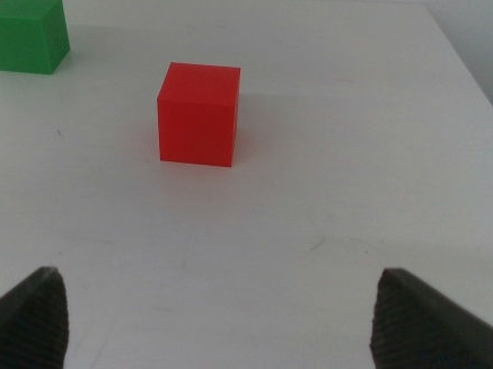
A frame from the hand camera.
Prompt: Set the gripper width for the red cube at 199,114: how wide is it in cm? Tell me briefly.
Response: Something like 5.1 cm.

Prompt: Is the red cube at 199,114 or is the green cube at 26,32 the farther one from the camera? Answer in a sentence.
Response: That's the green cube.

Prompt: How far is the red cube at 199,114 located from the green cube at 26,32 in cm? Answer in a sentence.
Response: It comes to 18.9 cm.

